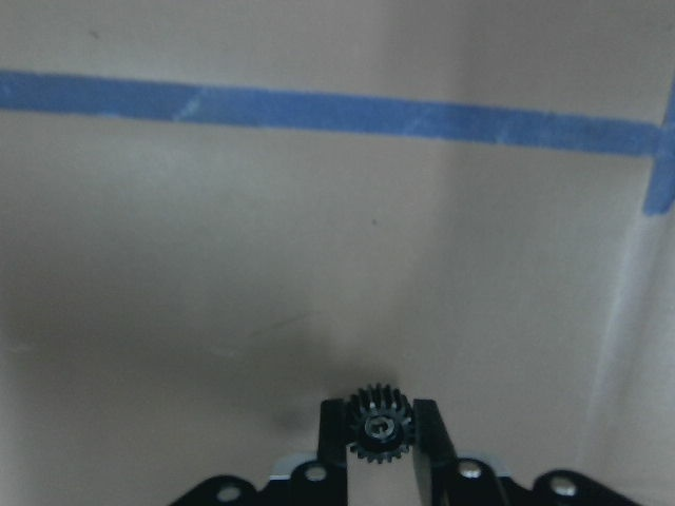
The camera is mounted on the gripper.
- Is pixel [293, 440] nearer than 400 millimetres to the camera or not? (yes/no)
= yes
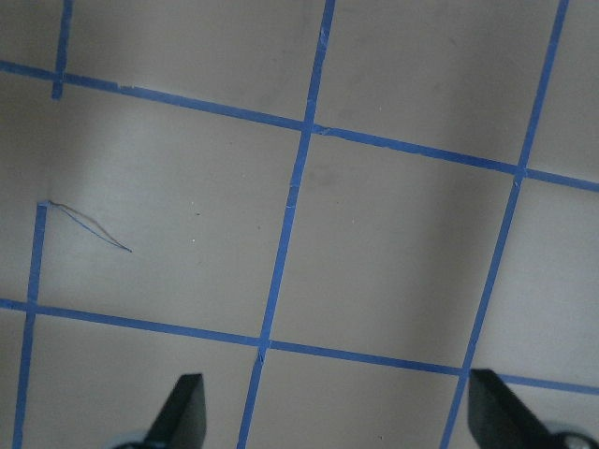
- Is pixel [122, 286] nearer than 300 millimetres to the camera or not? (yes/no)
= no
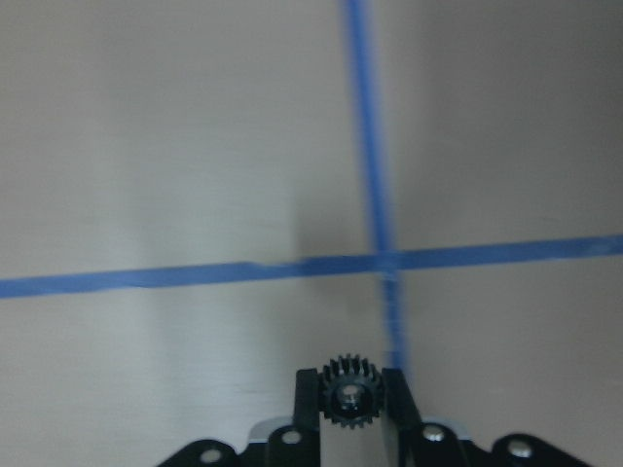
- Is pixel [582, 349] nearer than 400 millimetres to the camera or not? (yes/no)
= yes
